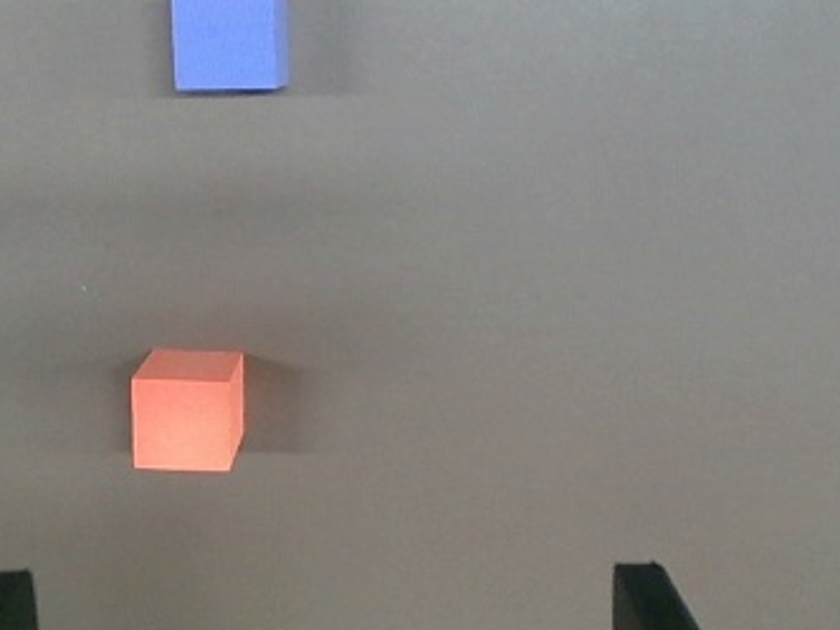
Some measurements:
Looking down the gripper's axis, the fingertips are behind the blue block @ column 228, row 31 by 0.418 meters.
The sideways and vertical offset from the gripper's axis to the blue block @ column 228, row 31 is 0.078 meters to the left and 0.125 meters up.
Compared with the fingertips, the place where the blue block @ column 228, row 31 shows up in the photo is higher.
